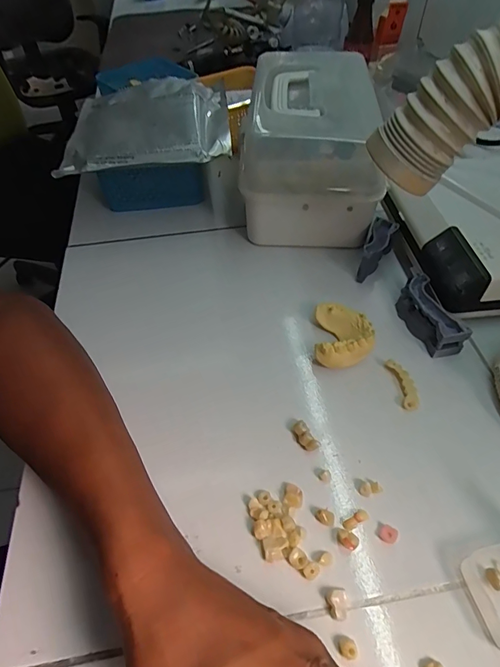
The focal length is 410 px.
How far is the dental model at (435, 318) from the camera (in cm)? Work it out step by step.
Edges: (404, 286), (458, 353)
Physical span: about 8.3 cm
Span in the image = sqrt((458 - 404)^2 + (353 - 286)^2) = 86 px
Depth = focal length * physical span / span in the image = 410 * 8.3 / 86 = 39.6 cm
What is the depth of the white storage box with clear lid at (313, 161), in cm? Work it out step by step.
Edges: (309, 49), (309, 247)
Physical span: about 24.3 cm
Span in the image = 247 - 49 = 198 px
Depth = focal length * physical span / span in the image = 410 * 24.3 / 198 = 50.3 cm
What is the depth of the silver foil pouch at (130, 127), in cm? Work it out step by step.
Edges: (68, 140), (229, 124)
Physical span: about 20.6 cm
Span in the image = sqrt((229 - 68)^2 + (140 - 124)^2) = 162 px
Depth = focal length * physical span / span in the image = 410 * 20.6 / 162 = 52.1 cm
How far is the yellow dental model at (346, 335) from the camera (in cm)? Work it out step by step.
Edges: (338, 304), (338, 369)
Physical span: about 6.1 cm
Span in the image = 369 - 304 = 65 px
Depth = focal length * physical span / span in the image = 410 * 6.1 / 65 = 38.5 cm
